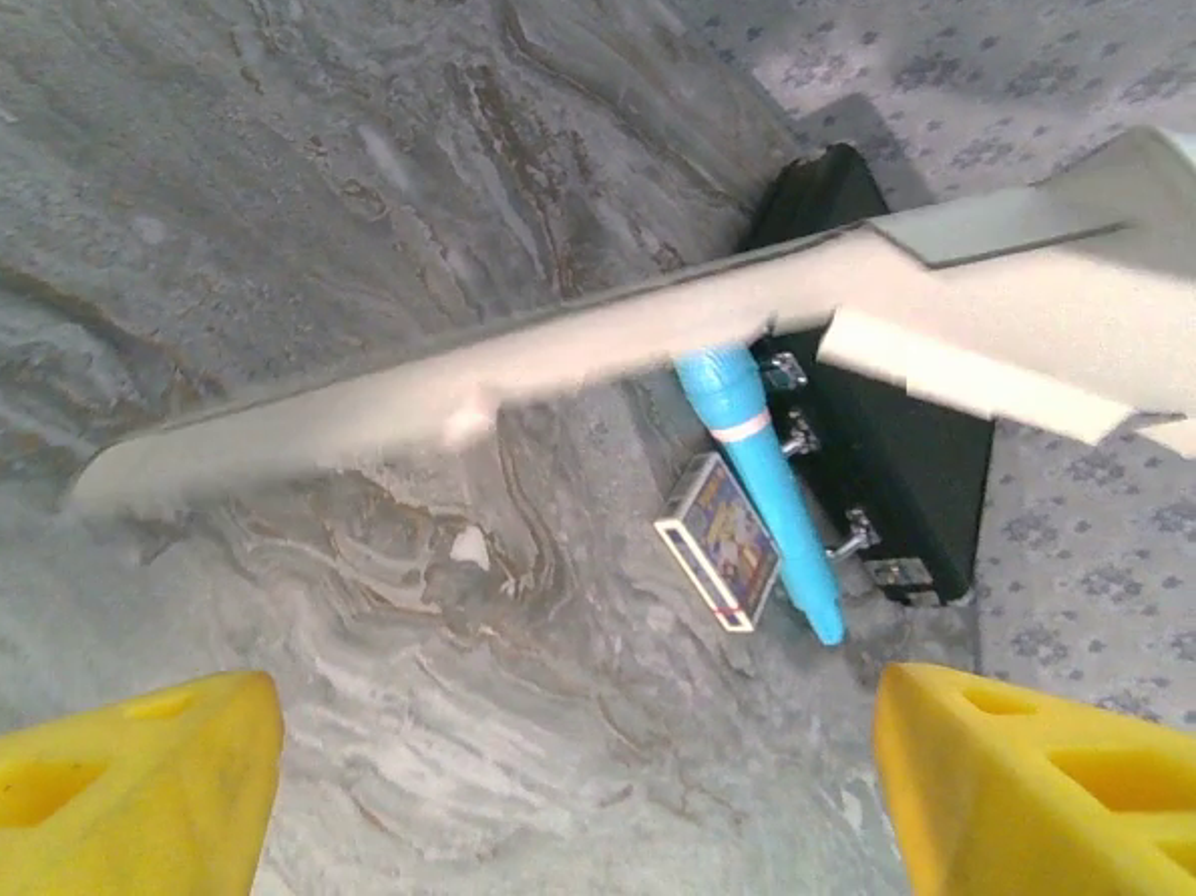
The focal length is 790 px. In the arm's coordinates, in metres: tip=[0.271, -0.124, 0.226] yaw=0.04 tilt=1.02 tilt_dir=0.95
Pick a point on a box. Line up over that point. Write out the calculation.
Box: at (710, 529)
Where the gripper would land: (79, 673)
Error right in the image ≈ 0.301 m
Error up in the image ≈ 0.074 m
Image right, in the arm's axes = (cos(yaw), sin(yaw)) = (cos(0.04), sin(0.04)) = (0.999, 0.040)
Image up, in the arm's axes = (-sin(yaw), cos(yaw)) = (-0.040, 0.999)
Move = error right · image right + error up · image up = 0.301 · (0.999, 0.040) + 0.074 · (-0.040, 0.999) = (0.298, 0.086) m
New position = tip + move = (0.271, -0.124) + (0.298, 0.086) = (0.569, -0.038) m
Length of the move = √(0.298² + 0.086²) = 0.310 m
Lined up to begin with (within 0.02 m)? 0.310 ≥ 0.02, so no
